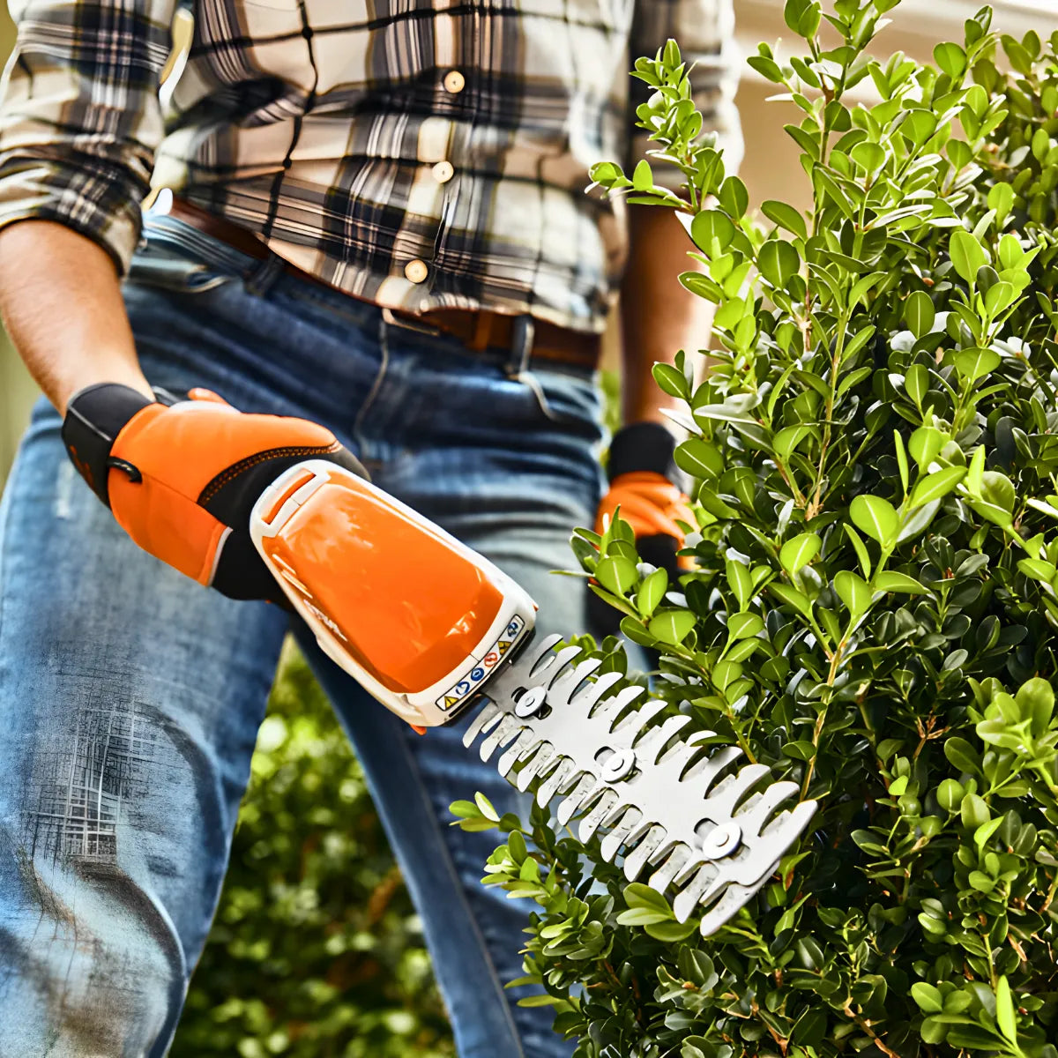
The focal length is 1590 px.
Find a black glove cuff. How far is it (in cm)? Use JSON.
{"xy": [99, 428], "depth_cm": 95.6}
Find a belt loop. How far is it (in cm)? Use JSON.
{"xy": [520, 345], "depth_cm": 106.4}
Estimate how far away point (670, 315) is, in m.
1.133
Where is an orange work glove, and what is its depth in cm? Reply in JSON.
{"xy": [189, 476], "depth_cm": 91.8}
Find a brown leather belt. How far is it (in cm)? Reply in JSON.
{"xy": [435, 319], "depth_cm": 104.4}
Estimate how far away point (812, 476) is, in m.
0.744
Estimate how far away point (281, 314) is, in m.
1.031
